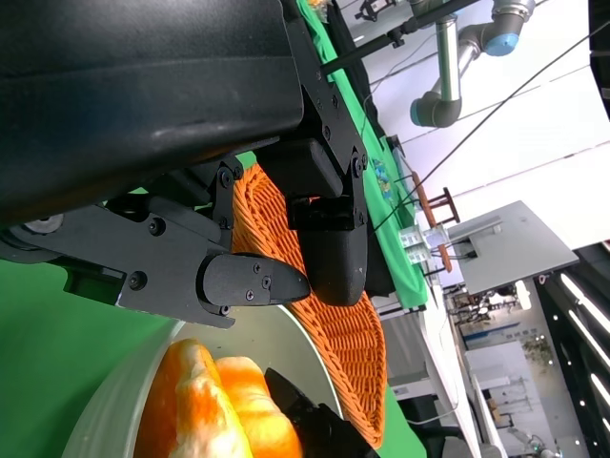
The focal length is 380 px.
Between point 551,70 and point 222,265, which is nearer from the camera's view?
point 222,265

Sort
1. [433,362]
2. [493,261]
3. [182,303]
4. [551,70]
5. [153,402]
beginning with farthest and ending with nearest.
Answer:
1. [551,70]
2. [493,261]
3. [433,362]
4. [153,402]
5. [182,303]

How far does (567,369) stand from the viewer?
5033 millimetres

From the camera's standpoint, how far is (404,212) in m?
1.17

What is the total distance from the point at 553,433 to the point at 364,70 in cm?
608.5

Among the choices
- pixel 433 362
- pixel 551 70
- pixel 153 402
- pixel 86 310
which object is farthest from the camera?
pixel 551 70

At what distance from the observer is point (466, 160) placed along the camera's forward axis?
1.85 metres

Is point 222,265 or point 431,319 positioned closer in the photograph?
point 222,265

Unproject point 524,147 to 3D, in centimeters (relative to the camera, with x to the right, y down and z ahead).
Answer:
(103.6, -39.9, 179.2)

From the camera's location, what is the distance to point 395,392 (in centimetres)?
121.3

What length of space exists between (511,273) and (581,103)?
1.03 metres

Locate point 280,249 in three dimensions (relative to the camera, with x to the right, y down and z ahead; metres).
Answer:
(-0.038, 0.025, 0.469)

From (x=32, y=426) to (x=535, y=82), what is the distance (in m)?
2.04

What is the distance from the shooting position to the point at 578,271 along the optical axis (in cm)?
478.2

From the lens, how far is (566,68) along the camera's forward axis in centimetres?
163.8

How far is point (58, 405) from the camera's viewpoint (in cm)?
20.3

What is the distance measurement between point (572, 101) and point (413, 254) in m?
1.29

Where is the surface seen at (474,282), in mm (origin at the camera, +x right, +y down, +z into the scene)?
(563, 183, 1283)

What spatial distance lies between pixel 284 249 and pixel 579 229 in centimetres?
209.6

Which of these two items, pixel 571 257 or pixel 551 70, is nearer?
pixel 571 257

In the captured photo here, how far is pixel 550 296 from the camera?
16.343 feet

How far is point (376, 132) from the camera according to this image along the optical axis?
4.175 feet

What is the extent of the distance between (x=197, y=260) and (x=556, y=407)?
6561mm
